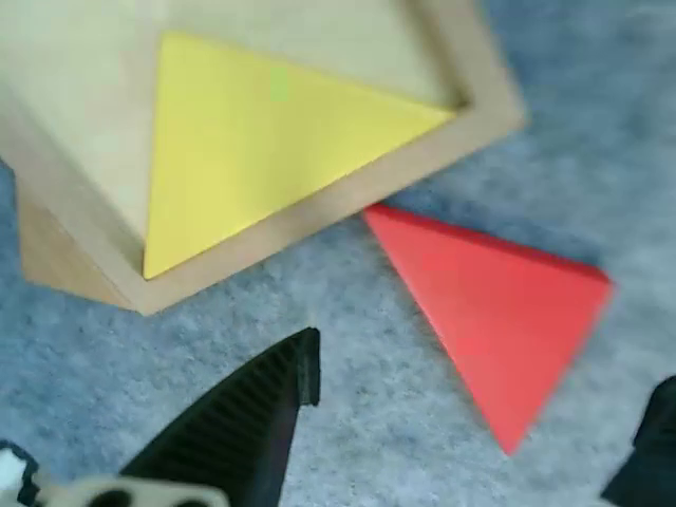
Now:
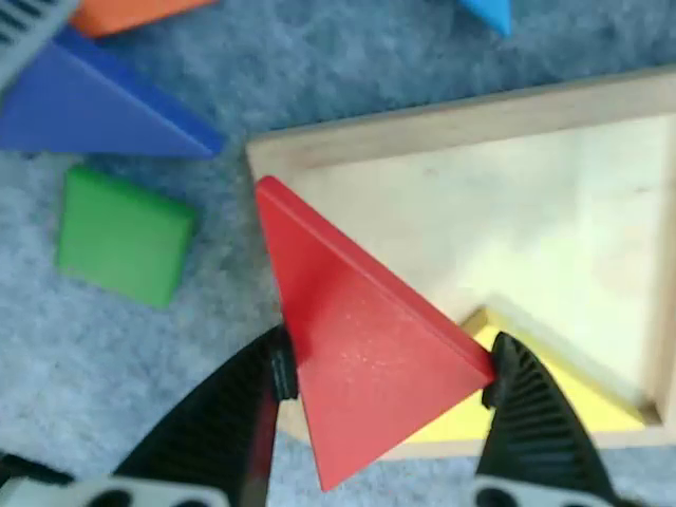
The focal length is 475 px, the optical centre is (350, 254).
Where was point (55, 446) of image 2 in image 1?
out of view
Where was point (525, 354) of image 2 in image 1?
on the gripper
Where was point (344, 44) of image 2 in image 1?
out of view
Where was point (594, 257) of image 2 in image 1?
out of view
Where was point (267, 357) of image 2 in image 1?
on the gripper
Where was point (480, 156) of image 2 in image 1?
out of view
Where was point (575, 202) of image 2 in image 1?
out of view
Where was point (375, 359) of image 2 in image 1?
out of view
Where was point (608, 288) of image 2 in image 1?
out of view
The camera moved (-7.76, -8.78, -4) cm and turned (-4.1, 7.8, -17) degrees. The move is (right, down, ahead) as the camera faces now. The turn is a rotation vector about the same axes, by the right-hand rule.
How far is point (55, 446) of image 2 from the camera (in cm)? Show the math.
Match in image 1: out of view, so can't triangulate
Depth ≈ 19.7 cm
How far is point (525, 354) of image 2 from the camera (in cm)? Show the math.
Match in image 1: it moves with the camera, so can't triangulate
Depth ≈ 11.0 cm
